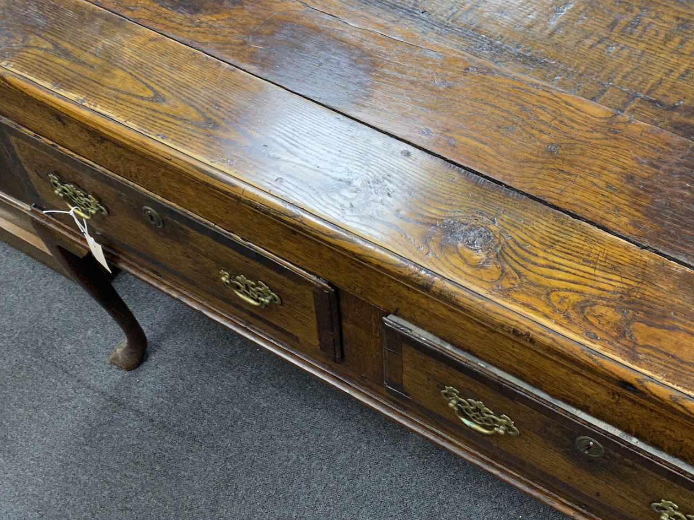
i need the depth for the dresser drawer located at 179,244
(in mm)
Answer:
1143
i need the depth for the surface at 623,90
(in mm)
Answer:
1079
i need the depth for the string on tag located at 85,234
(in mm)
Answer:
1225
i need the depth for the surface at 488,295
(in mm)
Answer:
936
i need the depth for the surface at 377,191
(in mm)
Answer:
1004
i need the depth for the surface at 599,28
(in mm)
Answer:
1132
